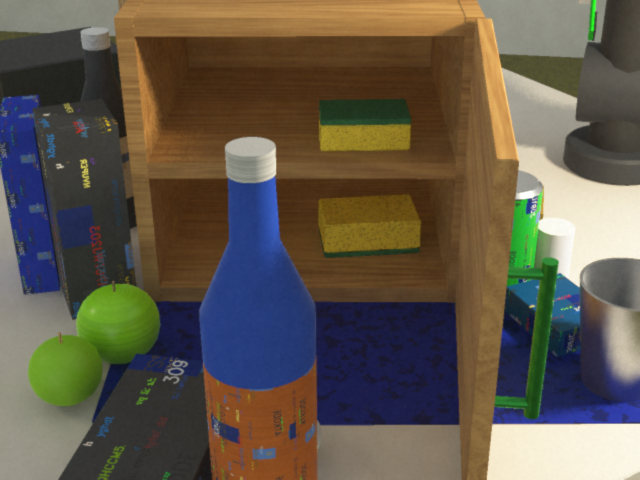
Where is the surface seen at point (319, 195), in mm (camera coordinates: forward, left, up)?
(1156, 1, 54)

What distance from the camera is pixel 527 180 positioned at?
94.1 cm

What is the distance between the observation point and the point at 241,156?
552mm

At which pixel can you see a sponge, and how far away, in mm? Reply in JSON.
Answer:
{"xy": [364, 125], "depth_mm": 910}

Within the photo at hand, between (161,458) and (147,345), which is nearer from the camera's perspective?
(161,458)

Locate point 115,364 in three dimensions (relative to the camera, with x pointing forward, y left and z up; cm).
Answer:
(88.0, 19.0, -11.6)

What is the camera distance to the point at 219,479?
659mm

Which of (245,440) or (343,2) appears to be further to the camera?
(343,2)

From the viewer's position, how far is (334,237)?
3.305ft

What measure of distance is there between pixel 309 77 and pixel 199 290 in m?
0.31

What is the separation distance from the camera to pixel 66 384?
31.31 inches

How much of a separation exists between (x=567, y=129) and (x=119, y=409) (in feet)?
2.90

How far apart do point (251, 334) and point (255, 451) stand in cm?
9.2

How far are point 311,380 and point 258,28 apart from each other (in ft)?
1.16

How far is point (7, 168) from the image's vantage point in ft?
3.03

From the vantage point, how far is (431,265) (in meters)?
1.00

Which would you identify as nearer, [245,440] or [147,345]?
[245,440]

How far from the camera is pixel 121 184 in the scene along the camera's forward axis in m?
0.90
